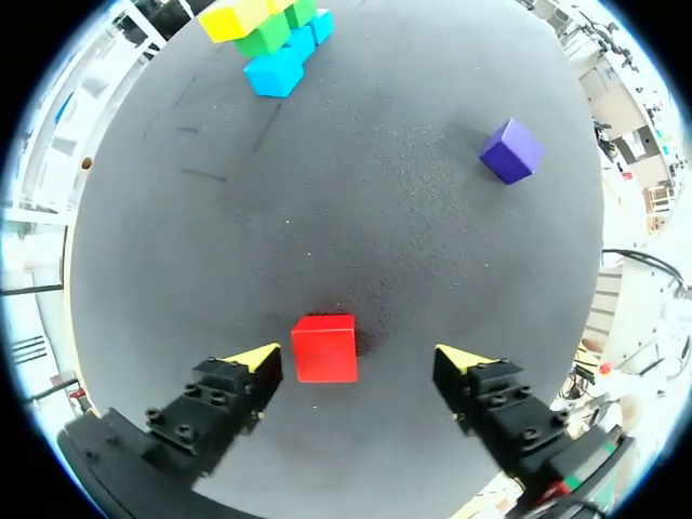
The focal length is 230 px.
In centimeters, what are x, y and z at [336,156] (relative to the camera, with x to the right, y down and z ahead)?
(-1.2, -6.7, 13.0)

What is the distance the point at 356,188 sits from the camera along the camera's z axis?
5.14 inches

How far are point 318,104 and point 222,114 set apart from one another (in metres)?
0.082

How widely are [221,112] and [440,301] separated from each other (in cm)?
21.6

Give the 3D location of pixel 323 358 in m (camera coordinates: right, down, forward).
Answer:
(-0.016, 0.045, 0.103)

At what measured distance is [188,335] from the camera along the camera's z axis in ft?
0.430

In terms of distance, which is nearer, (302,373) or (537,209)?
(302,373)

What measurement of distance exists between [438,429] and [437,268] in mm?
124

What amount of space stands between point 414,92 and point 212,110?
16.4 centimetres

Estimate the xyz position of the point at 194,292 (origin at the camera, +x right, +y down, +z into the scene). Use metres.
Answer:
(-0.115, 0.020, 0.131)

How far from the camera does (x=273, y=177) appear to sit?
13.0 centimetres

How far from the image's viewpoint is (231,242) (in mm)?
131

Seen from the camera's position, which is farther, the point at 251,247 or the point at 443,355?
the point at 251,247

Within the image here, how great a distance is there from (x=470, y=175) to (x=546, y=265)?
0.092 metres

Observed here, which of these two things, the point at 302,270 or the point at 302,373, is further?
the point at 302,270

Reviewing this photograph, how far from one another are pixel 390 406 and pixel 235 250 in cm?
14.5

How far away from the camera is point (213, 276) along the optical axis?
0.131m

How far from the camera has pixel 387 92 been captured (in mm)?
130

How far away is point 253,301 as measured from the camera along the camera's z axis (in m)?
0.131

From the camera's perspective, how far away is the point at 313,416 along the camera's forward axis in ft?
0.432

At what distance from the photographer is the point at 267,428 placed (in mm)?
132
